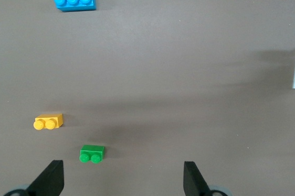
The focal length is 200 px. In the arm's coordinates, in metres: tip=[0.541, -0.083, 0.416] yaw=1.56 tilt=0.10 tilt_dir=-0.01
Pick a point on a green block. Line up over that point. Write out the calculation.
Green block: at (92, 154)
Where the gripper would land: (133, 83)
Offset right in the image ≈ -0.120 m
Offset up in the image ≈ -0.192 m
Image right, in the arm's axes = (cos(yaw), sin(yaw)) = (cos(1.56), sin(1.56)) = (0.011, 1.000)
Image up, in the arm's axes = (-sin(yaw), cos(yaw)) = (-1.000, 0.011)
Move = offset right × image right + offset up × image up = -0.120 × (0.011, 1.000) + (-0.192) × (-1.000, 0.011) = (0.191, -0.122) m
Target = tip + move = (0.541, -0.083) + (0.191, -0.122) = (0.732, -0.205) m
Length of the move = √(0.191² + (-0.122)²) = 0.227 m
Lined up to begin with (within 0.02 m)? 0.227 ≥ 0.02, so no
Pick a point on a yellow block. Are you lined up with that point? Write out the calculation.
Yellow block: at (48, 123)
Where the gripper would land: (133, 83)
Offset right in the image ≈ -0.232 m
Offset up in the image ≈ -0.095 m
Image right, in the arm's axes = (cos(yaw), sin(yaw)) = (cos(1.56), sin(1.56)) = (0.011, 1.000)
Image up, in the arm's axes = (-sin(yaw), cos(yaw)) = (-1.000, 0.011)
Move = offset right × image right + offset up × image up = -0.232 × (0.011, 1.000) + (-0.095) × (-1.000, 0.011) = (0.092, -0.233) m
Target = tip + move = (0.541, -0.083) + (0.092, -0.233) = (0.633, -0.316) m
Length of the move = √(0.092² + (-0.233)²) = 0.251 m
Lined up (within 0.02 m)? 0.251 ≥ 0.02, so no
